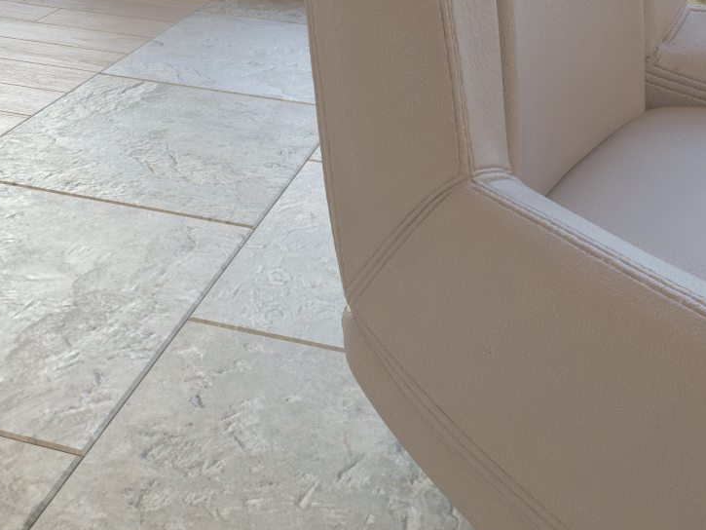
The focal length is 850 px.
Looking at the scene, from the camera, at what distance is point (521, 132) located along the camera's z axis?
802 millimetres

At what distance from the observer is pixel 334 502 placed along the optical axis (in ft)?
3.47

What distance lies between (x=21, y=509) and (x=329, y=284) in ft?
2.28

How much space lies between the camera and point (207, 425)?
1.17 metres

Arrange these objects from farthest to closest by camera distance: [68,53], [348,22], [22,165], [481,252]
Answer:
[68,53], [22,165], [348,22], [481,252]

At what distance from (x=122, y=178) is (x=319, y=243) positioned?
491mm

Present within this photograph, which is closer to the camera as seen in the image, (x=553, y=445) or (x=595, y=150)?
(x=553, y=445)

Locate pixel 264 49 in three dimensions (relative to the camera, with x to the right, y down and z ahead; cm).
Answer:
(-27, -64, 269)

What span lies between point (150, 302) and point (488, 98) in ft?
2.83

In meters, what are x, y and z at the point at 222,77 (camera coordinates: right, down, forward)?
(-0.36, -0.51, 2.45)

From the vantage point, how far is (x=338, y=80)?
74cm

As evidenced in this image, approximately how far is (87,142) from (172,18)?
1057mm

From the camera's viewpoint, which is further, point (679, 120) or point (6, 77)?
point (6, 77)

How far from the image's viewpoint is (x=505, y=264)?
0.63 meters

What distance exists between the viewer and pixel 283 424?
1.18 metres

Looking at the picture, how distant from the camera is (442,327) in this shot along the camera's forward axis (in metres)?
0.68

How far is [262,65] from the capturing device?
8.40 feet

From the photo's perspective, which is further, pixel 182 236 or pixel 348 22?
pixel 182 236

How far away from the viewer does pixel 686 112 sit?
1113mm

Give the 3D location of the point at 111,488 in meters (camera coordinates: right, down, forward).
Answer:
(-0.31, 0.28, 1.05)

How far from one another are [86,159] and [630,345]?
5.25 feet

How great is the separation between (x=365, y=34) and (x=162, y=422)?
2.20ft

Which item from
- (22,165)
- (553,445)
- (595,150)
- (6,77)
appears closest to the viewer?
(553,445)
